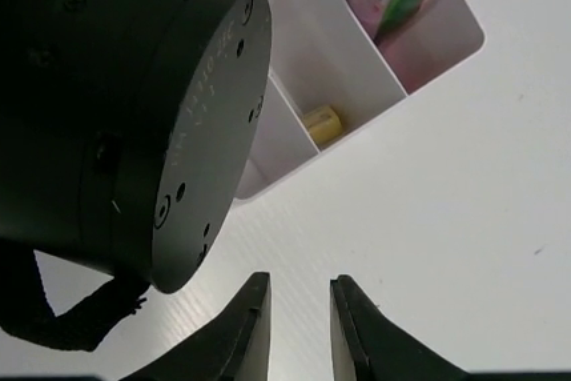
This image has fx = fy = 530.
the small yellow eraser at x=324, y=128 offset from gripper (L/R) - 1.4 centimeters right
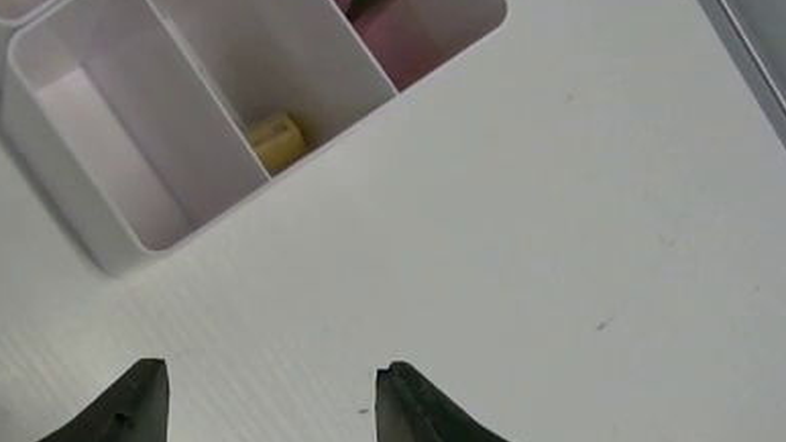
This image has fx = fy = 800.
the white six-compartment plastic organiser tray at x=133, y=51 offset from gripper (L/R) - 5.5 centimeters left
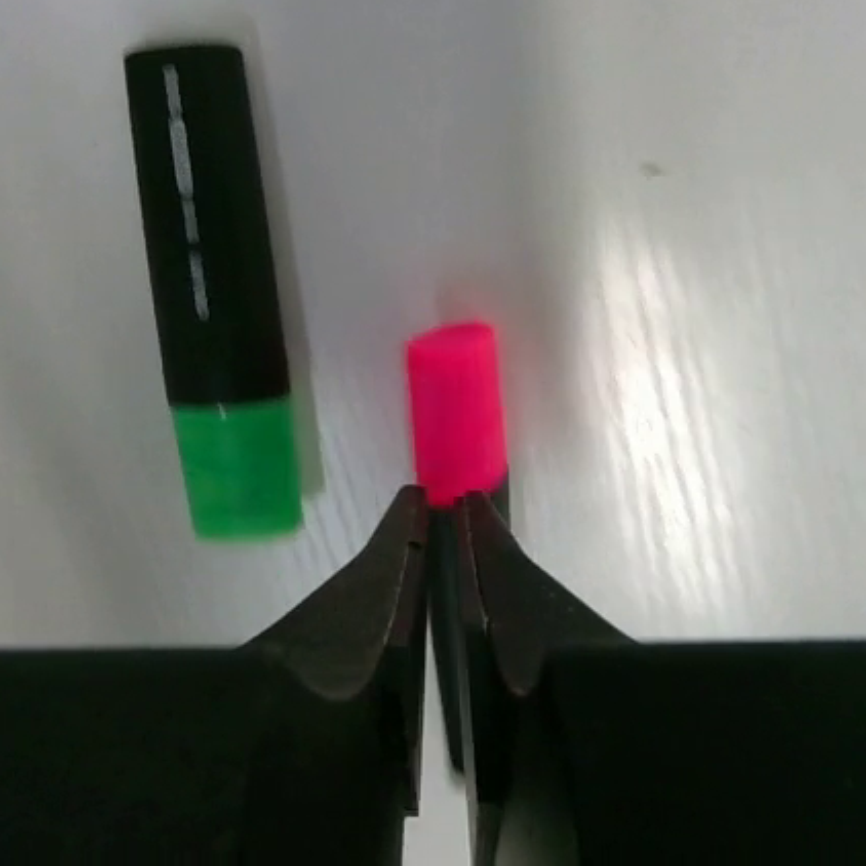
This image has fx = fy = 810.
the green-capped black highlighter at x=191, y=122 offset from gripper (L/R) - 4.8 centimeters left
